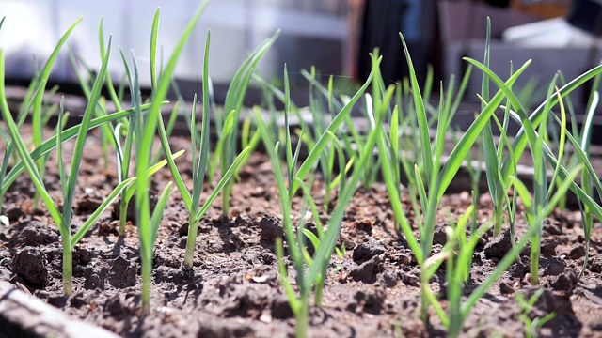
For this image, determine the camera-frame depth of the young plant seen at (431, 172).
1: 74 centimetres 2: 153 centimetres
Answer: 1
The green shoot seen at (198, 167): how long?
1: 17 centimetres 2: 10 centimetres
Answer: 1
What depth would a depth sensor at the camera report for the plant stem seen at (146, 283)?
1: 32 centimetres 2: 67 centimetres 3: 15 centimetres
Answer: 2
